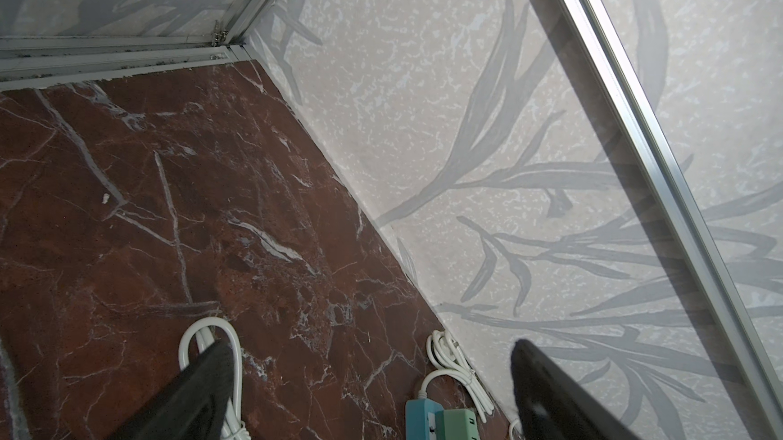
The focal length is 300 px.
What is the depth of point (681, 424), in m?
0.539
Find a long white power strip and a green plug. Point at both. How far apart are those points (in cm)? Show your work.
Long white power strip: at (233, 439), depth ≈ 23.3 cm
Green plug: at (455, 422), depth ≈ 37.9 cm
Difference in the image plane ≈ 23.1 cm
Depth difference = 37.9 − 23.3 = 14.6 cm
Straight-line distance = √(difference in the image plane² + depth difference²) = √(23.1² + 14.6²) = 27.3 cm
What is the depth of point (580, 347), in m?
0.545
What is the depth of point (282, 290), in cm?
34.0
